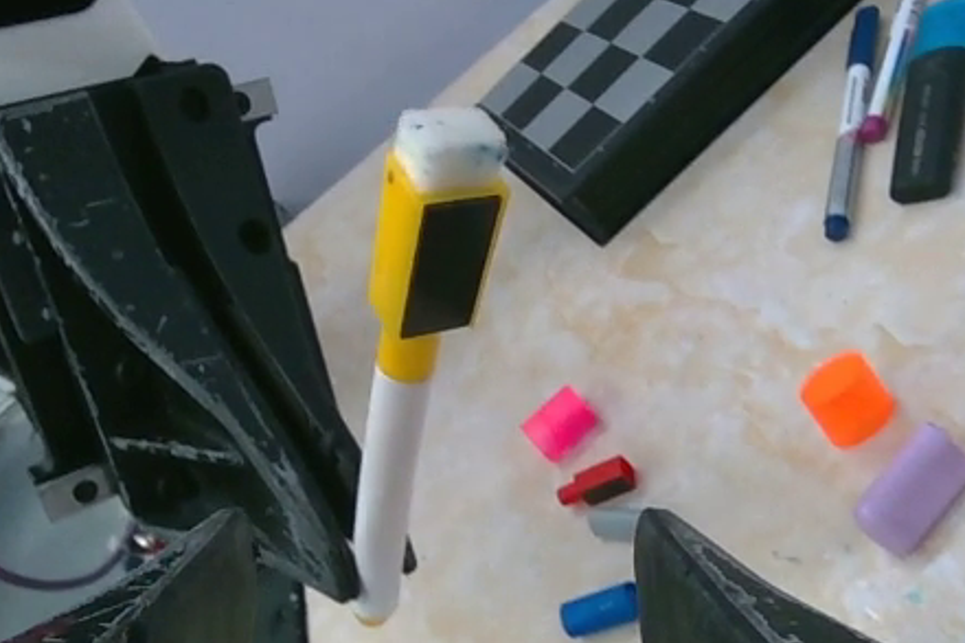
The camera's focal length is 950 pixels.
To grasp the orange cap at (x=849, y=402), the gripper must open about 2.5 cm.
From the image, the width of the purple cap at (x=913, y=492) is estimated at 2.3 cm.
Lengthwise, the purple cap at (x=913, y=492) comes in at around 4.0 cm.
Relative to the camera, the pen at (x=863, y=47) sits at a depth of 44.8 cm.
The depth of the purple cap at (x=913, y=492) is 30.5 cm.
